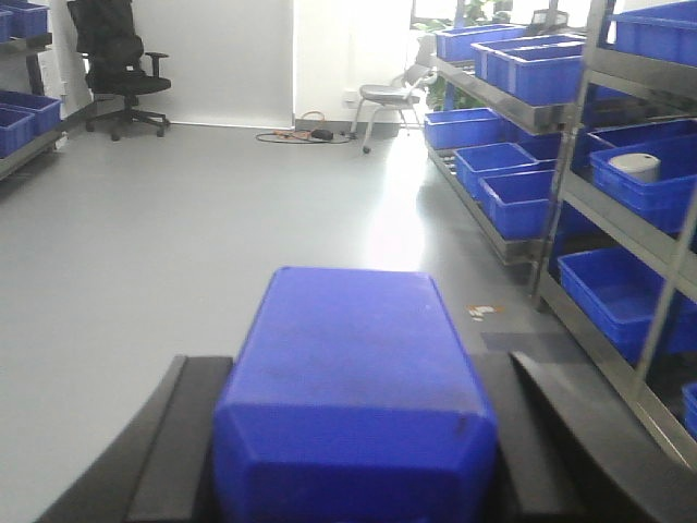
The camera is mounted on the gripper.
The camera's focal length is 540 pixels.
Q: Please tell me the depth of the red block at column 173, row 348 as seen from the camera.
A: I can't tell, because I don't see any red block.
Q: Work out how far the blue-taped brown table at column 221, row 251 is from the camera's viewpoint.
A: I can't spot any blue-taped brown table.
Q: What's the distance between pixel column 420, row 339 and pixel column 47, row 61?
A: The 3D distance between pixel column 420, row 339 and pixel column 47, row 61 comes to 4.12 m.
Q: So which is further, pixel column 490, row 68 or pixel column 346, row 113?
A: Between pixel column 490, row 68 and pixel column 346, row 113, the greater distance from the camera belongs to pixel column 346, row 113.
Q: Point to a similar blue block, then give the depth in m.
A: column 355, row 369, 0.08 m
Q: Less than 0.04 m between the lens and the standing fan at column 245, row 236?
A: I'd need a view that shows the standing fan, and this one doesn't.
